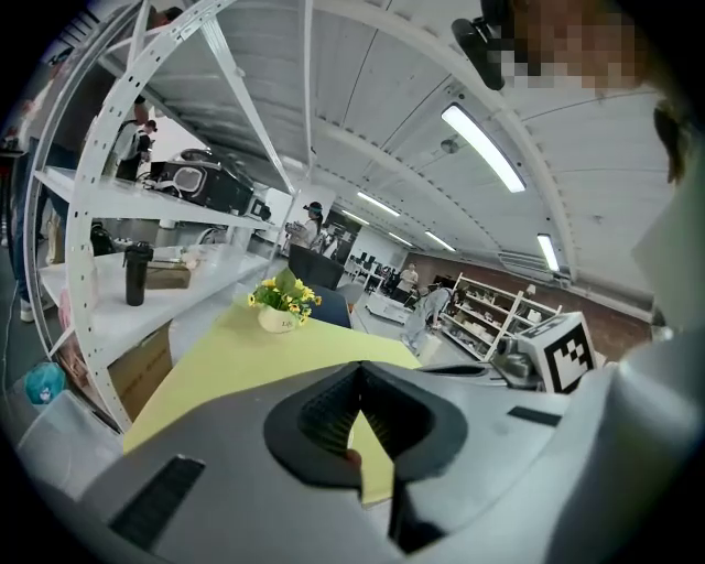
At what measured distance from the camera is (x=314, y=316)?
2.981 feet

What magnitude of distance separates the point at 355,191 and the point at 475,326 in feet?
16.122

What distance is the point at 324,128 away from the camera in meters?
2.068

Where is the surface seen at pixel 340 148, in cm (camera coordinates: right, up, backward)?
(-23.6, 257.2, -270.2)

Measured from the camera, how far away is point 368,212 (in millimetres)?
4751

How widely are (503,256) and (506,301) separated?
111.4cm

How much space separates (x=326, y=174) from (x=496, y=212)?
4.089m

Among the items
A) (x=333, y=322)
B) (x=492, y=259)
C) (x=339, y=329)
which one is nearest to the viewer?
(x=339, y=329)

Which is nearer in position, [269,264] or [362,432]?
[362,432]

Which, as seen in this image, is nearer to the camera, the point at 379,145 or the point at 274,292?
the point at 274,292

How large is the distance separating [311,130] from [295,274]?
262.8 cm

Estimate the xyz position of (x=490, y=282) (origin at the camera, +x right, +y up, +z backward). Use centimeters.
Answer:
(374.6, -2.9, -379.0)

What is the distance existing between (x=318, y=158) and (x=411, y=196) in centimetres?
235.7

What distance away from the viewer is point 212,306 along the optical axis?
4.276 feet

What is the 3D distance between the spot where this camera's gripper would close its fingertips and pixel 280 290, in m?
0.412

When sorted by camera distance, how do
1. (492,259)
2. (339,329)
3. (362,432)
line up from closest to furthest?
(362,432) → (339,329) → (492,259)

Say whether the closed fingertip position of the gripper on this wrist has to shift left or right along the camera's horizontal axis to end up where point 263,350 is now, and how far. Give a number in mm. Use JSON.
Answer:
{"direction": "left", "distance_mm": 246}

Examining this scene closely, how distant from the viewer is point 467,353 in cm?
358.6

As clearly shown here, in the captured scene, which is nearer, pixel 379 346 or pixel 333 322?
pixel 379 346

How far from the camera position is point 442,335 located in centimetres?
434.3

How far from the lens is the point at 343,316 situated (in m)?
1.004

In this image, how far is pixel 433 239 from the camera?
493.1cm

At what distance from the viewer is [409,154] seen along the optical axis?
218.3cm

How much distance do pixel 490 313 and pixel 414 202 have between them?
3.396 m

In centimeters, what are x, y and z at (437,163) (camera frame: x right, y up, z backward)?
(128.6, 179.6, -206.1)

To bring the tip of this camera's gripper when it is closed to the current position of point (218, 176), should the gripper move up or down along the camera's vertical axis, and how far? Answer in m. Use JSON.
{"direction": "up", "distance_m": 0.503}

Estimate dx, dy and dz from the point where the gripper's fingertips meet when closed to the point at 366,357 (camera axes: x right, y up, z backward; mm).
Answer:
(40, -227, -472)
